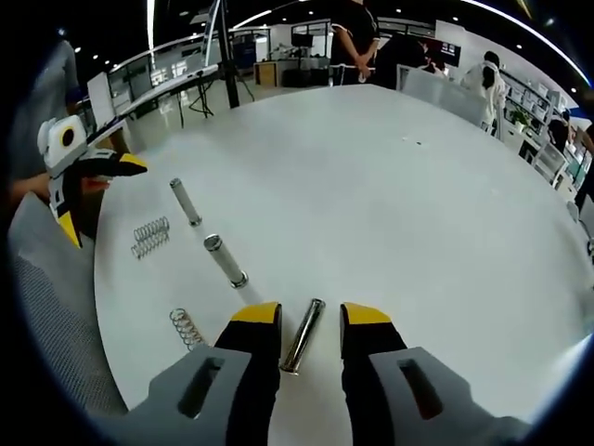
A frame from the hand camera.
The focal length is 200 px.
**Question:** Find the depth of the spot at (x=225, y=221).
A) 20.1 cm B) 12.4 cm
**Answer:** A)

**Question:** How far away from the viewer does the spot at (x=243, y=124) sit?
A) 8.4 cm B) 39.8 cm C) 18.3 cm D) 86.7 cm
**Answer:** B)

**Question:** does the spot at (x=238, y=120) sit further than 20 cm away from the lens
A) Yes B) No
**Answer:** A)

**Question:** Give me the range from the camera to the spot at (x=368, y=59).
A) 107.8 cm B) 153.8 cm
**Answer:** A)

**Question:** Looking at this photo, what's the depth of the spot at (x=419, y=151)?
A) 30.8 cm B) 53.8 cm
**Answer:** A)

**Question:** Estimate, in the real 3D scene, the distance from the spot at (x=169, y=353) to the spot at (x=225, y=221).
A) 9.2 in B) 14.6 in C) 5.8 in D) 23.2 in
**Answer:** C)

